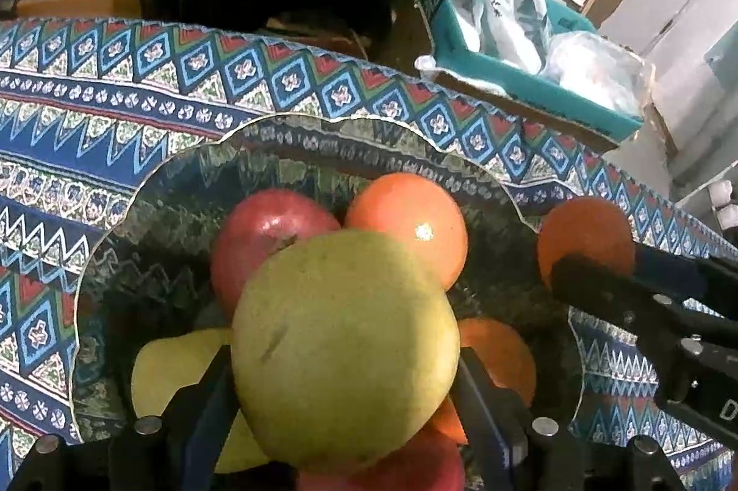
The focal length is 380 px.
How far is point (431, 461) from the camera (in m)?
0.124
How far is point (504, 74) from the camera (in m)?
0.363
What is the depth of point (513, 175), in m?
0.262
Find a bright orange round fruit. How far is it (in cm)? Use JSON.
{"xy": [408, 225], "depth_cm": 16.7}
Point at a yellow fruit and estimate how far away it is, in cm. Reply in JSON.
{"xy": [177, 372], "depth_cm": 12.7}
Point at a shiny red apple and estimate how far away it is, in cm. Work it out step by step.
Location: (268, 232)
Edge pixels: (211, 280), (309, 198)
Apparent size = √((309 - 211)² + (280 - 198)²) = 128 px
True size ≈ 5.6 cm
Depth = focal length × true size / apparent size = 380 × 5.6 / 128 = 16.6 cm
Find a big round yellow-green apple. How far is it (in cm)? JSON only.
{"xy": [343, 348], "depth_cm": 8.4}
